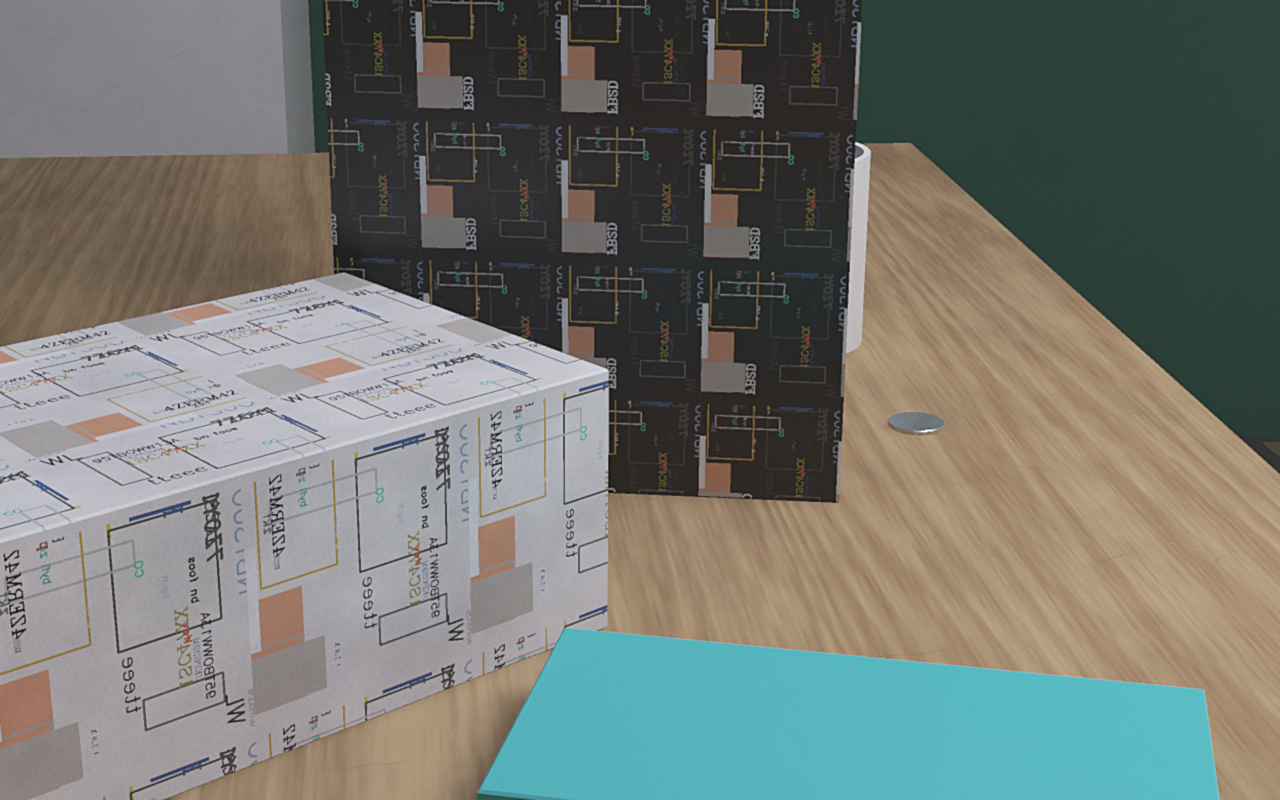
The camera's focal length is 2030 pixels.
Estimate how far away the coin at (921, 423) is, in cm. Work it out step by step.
True size ~ 2.4 cm
Edges: (888, 423), (944, 423)
Apparent size = 944 - 888 = 56 px
Distance = focal length * true size / apparent size = 2030 * 2.4 / 56 = 87.0 cm
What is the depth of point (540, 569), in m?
0.66
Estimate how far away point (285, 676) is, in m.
0.60
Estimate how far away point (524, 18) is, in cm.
73.9
